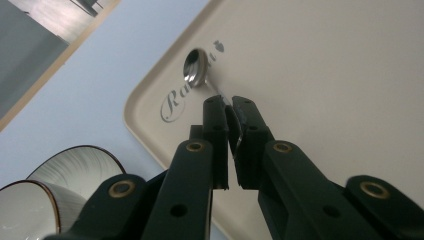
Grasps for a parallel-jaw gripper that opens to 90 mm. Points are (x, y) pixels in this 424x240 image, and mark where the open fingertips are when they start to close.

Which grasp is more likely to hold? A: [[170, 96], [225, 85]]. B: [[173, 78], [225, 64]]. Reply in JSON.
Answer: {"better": "B", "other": "misses"}

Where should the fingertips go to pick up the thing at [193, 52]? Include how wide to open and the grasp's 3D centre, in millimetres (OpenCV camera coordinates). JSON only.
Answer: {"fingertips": [[178, 77], [219, 65]], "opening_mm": 47, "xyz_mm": [-14, -49, 220]}

